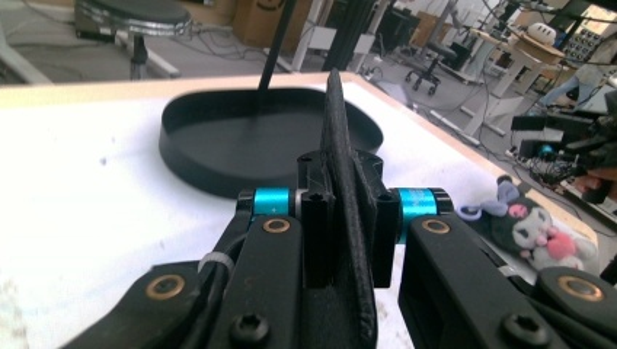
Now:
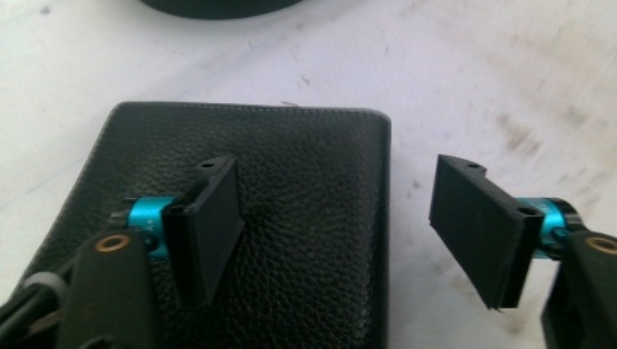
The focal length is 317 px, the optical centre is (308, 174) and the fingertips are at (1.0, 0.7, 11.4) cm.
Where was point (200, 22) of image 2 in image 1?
[209, 196]
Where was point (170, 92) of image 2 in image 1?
[188, 243]
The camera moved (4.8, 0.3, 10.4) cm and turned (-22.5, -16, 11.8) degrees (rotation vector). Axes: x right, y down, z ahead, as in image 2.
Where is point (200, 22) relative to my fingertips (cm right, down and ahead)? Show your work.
In image 1: (209, 196)
Lens distortion: small
With the camera's turn undone = (209, 196) rotated by (22.5, 16, -11.8) degrees = (292, 81)
Shift in x = 292 - 200 = 92 px
Pixels from centre = 292 - 308 = -16 px
Depth = (focal length * move right - pixels from centre * move ahead) / shift = (317 * 4.8 - (-16) * 10.4) / 92 = (1521.6 - (-166.4)) / 92 = 1688 / 92 = 18.3 cm
Right of the camera ~ -6.4 cm
Down from the camera ~ -8.9 cm
From the fingertips = (right, down, depth) - fingertips = (-6.4, -8.9, 18.3) - (1.0, 0.7, 11.4) = (-7.4, -9.6, 6.9) cm
Between the fingers? no
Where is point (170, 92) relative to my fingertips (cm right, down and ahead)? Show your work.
In image 1: (188, 243)
Lens distortion: small
With the camera's turn undone = (188, 243) rotated by (22.5, 16, -11.8) degrees = (286, 129)
Shift in x = 286 - 170 = 116 px
Pixels from centre = 286 - 308 = -22 px
Depth = (focal length * move right - pixels from centre * move ahead) / shift = (317 * 4.8 - (-22) * 10.4) / 116 = (1521.6 - (-228.8)) / 116 = 1750.4 / 116 = 15.1 cm
Right of the camera = (x - centre x) * depth / focal length = (170 - 308) * 15.1 / 317 = -6.6 cm
Down from the camera = (y - centre y) * depth / focal length = (92 - 174) * 15.1 / 317 = -3.9 cm
From the fingertips = (right, down, depth) - fingertips = (-6.6, -3.9, 15.1) - (1.0, 0.7, 11.4) = (-7.6, -4.6, 3.7) cm
Between the fingers? no
